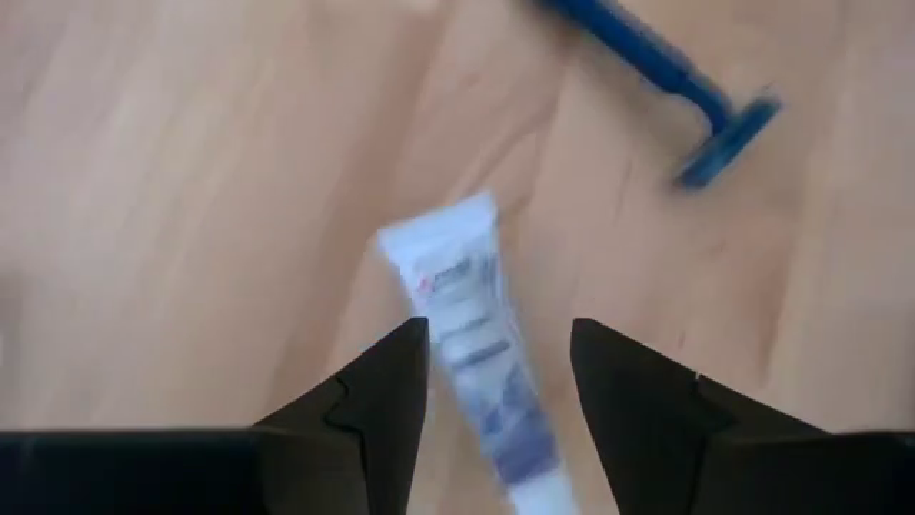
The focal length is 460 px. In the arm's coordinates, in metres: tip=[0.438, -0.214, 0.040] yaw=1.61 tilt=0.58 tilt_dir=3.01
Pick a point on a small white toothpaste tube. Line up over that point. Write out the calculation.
Small white toothpaste tube: at (479, 364)
Spot straight below the gripper: (485, 347)
Error right in the image ≈ -0.001 m
Error up in the image ≈ -0.005 m
Image right, in the arm's axes = (cos(yaw), sin(yaw)) = (cos(1.61), sin(1.61)) = (-0.039, 0.999)
Image up, in the arm's axes = (-sin(yaw), cos(yaw)) = (-0.999, -0.039)
Move = error right × image right + error up × image up = -0.001 × (-0.039, 0.999) + (-0.005) × (-0.999, -0.039) = (0.005, -0.001) m
Target = tip + move = (0.438, -0.214) + (0.005, -0.001) = (0.443, -0.215) m
Distance to move = √(0.005² + (-0.001)²) = 0.005 m
Lined up before the move (within 0.02 m)? 0.005 < 0.02, so yes
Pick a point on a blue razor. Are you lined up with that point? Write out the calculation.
Blue razor: at (661, 79)
Spot straight below the gripper: (485, 347)
Error right in the image ≈ 0.055 m
Error up in the image ≈ 0.083 m
Image right, in the arm's axes = (cos(yaw), sin(yaw)) = (cos(1.61), sin(1.61)) = (-0.039, 0.999)
Image up, in the arm's axes = (-sin(yaw), cos(yaw)) = (-0.999, -0.039)
Move = error right × image right + error up × image up = 0.055 × (-0.039, 0.999) + 0.083 × (-0.999, -0.039) = (-0.085, 0.052) m
Target = tip + move = (0.438, -0.214) + (-0.085, 0.052) = (0.353, -0.162) m
Distance to move = √((-0.085)² + 0.052²) = 0.100 m
Lined up (within 0.02 m)? 0.100 ≥ 0.02, so no
